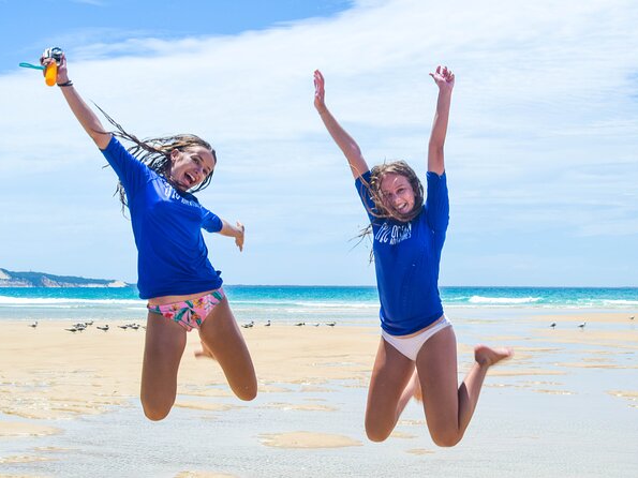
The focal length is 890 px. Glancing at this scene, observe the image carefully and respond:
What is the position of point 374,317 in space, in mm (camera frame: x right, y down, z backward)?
(2492, 3524, -40005)

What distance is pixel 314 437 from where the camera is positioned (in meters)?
8.66

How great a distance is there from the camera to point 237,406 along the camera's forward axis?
10496 mm

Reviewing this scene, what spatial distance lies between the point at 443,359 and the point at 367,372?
801cm

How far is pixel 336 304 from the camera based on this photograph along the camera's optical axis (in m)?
62.6

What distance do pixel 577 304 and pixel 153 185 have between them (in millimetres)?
58172

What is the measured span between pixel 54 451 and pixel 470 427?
4.11 m

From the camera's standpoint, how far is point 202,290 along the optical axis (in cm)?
645

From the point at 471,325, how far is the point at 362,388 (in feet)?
63.4

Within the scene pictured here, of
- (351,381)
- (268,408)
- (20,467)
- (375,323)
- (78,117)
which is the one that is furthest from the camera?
(375,323)

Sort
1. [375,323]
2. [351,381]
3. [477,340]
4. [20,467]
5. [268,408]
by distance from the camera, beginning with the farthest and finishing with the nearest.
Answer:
[375,323] → [477,340] → [351,381] → [268,408] → [20,467]

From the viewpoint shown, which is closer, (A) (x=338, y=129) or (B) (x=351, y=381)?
(A) (x=338, y=129)

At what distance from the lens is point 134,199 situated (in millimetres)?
6393

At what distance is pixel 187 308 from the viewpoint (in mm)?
6390

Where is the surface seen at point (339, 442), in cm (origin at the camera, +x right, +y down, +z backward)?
(19, 193, -850)

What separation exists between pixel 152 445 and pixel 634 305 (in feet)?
185

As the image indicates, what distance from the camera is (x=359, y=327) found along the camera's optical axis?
1179 inches

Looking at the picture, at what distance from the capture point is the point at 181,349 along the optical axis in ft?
21.1

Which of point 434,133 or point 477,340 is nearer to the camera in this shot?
point 434,133

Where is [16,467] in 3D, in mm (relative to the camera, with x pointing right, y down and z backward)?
(-2505, 1897, -7374)

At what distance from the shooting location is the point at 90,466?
748cm

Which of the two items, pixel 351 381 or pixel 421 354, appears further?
pixel 351 381

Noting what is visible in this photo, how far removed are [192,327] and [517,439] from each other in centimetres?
380
